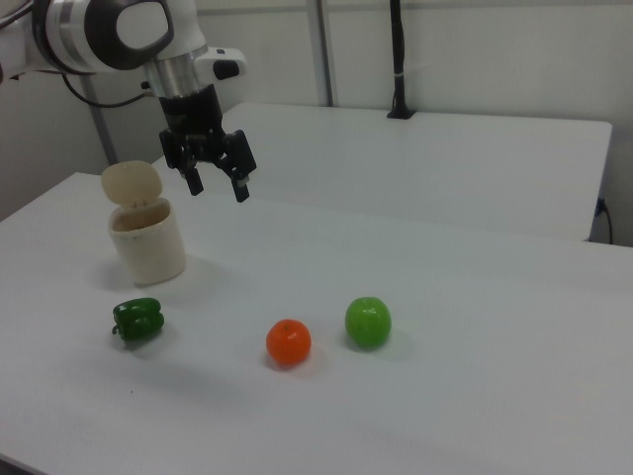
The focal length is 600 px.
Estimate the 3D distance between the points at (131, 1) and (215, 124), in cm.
19.7
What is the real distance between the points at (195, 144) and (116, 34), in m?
0.215
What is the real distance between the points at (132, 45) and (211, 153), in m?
0.195
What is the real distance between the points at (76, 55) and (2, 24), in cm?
9.1
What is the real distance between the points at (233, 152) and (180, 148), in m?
0.127
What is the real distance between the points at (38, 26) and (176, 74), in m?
0.162
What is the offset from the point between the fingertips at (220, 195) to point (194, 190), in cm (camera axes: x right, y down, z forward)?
-4.1, -0.8, 1.5
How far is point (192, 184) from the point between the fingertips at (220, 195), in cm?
4.7
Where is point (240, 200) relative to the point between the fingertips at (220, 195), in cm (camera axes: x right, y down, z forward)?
3.5, 1.0, -3.5
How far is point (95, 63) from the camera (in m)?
0.676
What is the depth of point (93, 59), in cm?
67.0
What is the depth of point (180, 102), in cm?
78.2
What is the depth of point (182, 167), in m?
0.883
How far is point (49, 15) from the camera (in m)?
0.676
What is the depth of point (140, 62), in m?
0.697
